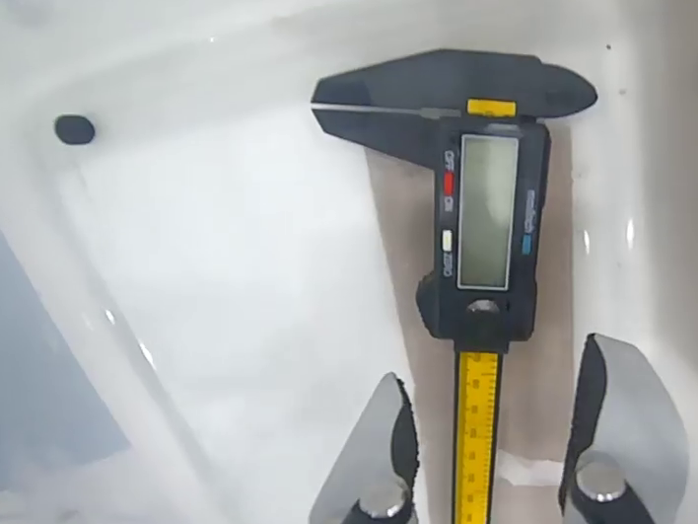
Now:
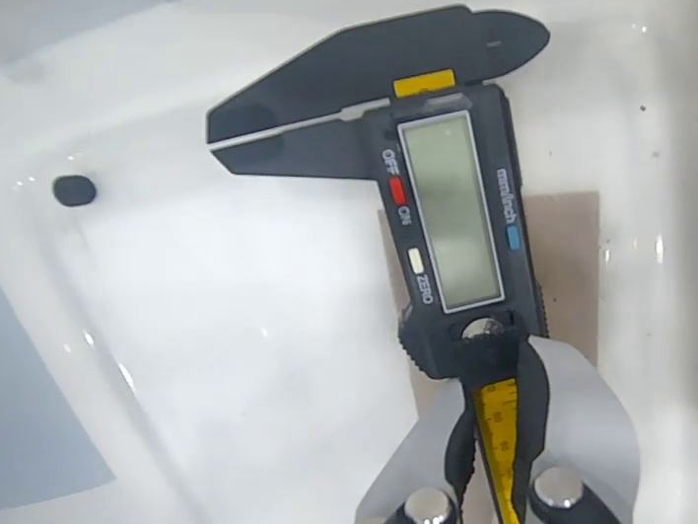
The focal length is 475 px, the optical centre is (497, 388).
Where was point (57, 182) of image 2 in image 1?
[58, 121]
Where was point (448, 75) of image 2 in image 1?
moved
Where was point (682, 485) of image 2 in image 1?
hidden
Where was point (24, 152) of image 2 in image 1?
[24, 94]
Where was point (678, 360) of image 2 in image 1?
[648, 291]
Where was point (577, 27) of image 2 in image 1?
out of view
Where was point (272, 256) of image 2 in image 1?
[264, 193]
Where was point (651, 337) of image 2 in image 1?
[622, 270]
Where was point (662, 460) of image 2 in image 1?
hidden
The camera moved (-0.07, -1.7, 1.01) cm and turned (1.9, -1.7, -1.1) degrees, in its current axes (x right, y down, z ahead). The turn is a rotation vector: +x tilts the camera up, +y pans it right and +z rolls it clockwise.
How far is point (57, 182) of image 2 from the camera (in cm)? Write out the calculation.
Match in image 1: (58, 121)
Lens distortion: too large to triangulate
Depth: about 11.2 cm
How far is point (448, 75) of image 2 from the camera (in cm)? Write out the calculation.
Match in image 1: it moved, so can't triangulate
Depth: about 9.5 cm
